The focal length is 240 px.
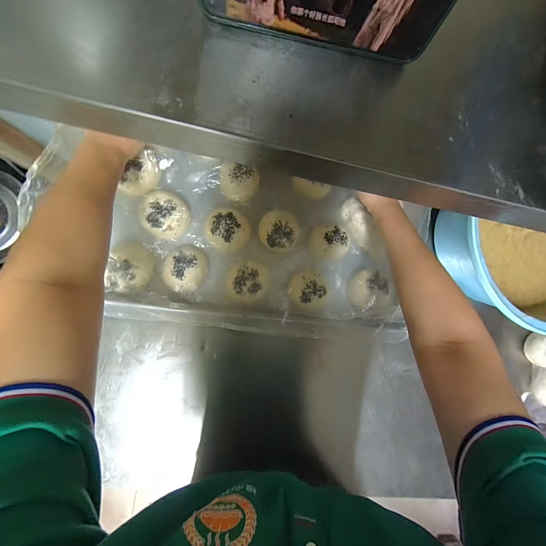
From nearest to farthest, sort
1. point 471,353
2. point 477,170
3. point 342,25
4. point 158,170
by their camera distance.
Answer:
1. point 342,25
2. point 477,170
3. point 471,353
4. point 158,170

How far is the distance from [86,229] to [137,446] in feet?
1.34

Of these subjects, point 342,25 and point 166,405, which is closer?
point 342,25

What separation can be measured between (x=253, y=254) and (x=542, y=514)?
412mm

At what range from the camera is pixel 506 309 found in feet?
1.28

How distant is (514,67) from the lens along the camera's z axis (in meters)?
0.22

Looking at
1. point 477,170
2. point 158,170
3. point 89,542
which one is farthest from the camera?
point 158,170

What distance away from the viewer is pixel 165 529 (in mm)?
169

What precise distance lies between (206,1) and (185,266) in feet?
1.03

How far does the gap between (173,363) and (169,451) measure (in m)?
0.16

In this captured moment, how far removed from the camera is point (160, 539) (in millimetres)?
161

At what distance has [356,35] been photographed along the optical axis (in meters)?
0.17

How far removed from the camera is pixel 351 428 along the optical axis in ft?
1.60

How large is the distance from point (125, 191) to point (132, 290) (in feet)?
0.54

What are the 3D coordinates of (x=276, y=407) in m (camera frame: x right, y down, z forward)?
(0.009, 0.307, 0.553)

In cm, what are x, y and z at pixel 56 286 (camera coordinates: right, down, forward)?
(-18.6, 1.2, 20.8)

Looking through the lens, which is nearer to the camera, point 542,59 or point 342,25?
point 342,25

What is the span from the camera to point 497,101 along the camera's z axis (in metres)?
0.21

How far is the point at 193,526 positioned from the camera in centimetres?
17.7

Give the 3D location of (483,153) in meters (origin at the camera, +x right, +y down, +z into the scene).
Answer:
(0.182, -0.103, 0.208)

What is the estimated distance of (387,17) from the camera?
0.536 feet

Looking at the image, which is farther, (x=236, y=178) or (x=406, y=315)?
(x=236, y=178)

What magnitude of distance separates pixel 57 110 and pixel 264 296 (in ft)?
1.16
